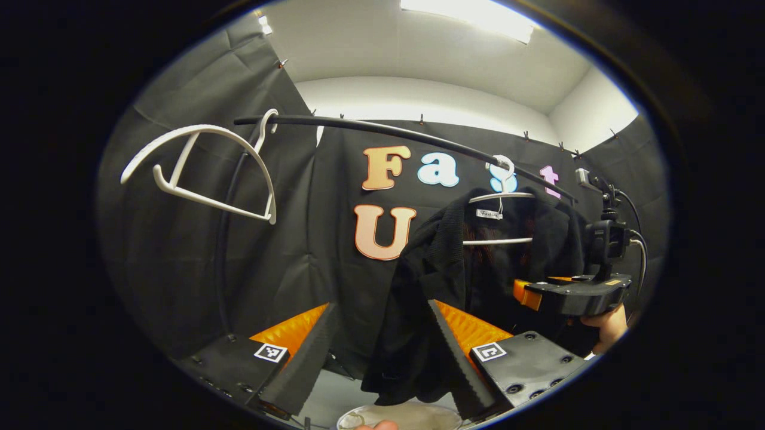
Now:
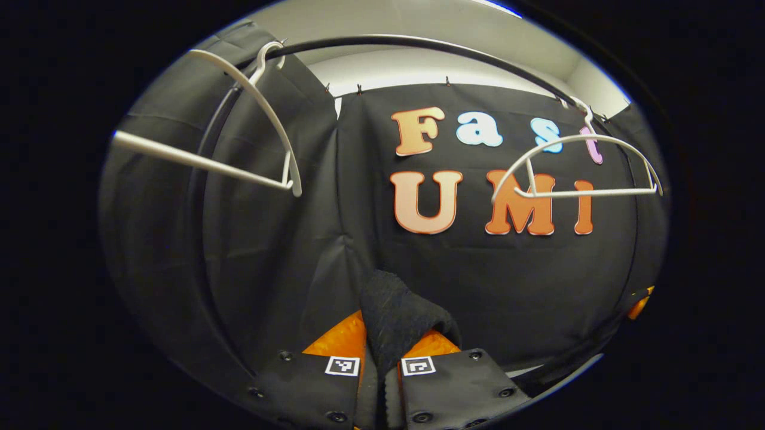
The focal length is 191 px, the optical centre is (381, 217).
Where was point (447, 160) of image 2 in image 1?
[406, 197]
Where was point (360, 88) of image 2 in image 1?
[342, 118]
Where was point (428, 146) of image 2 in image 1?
[390, 183]
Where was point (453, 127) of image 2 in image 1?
[416, 167]
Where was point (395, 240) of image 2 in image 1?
[353, 263]
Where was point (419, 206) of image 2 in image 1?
[376, 236]
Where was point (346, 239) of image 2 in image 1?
[311, 258]
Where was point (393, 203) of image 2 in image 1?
[354, 232]
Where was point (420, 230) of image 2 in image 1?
[375, 257]
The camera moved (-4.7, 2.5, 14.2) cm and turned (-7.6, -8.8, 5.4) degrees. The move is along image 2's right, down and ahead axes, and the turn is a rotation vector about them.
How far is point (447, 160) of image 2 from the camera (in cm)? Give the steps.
Match in image 1: (406, 197)
Lens distortion: too large to triangulate
Depth by eye: about 83.9 cm
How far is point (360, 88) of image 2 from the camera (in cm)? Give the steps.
Match in image 1: (342, 118)
Lens distortion: too large to triangulate
Depth by eye: about 96.4 cm
